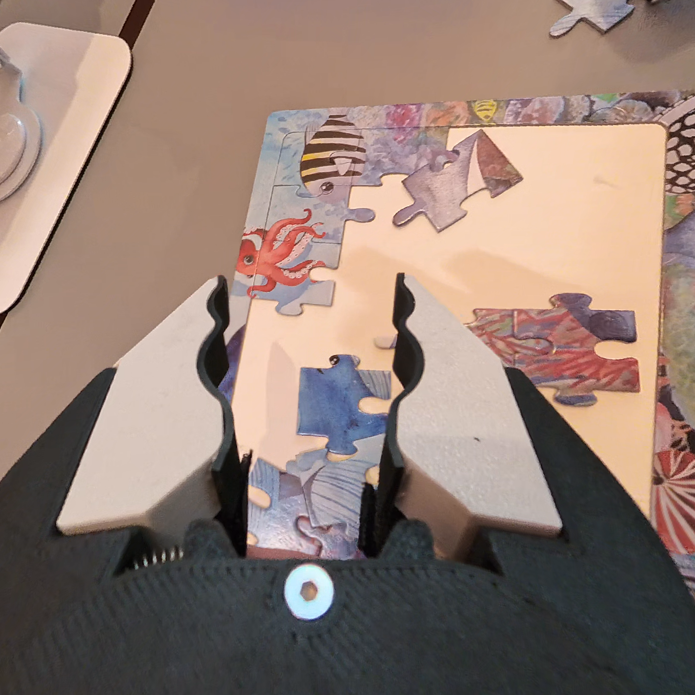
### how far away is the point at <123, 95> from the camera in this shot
26 cm.

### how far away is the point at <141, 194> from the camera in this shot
24 cm.

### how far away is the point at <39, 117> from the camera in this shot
27 cm.

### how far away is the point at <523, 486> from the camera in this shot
7 cm.

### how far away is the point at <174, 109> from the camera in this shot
24 cm.

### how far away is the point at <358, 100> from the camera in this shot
22 cm.

